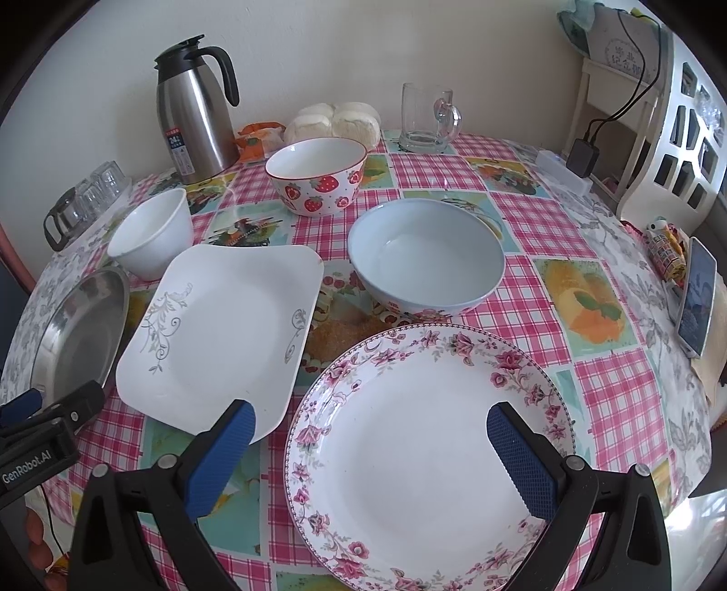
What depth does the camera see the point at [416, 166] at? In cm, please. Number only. 36.2
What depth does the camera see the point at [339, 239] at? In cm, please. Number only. 27.5
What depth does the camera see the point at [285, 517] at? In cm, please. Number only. 14.0
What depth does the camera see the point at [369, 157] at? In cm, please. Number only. 37.8
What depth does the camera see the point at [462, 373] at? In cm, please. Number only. 18.5
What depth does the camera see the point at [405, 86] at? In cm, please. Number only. 31.7
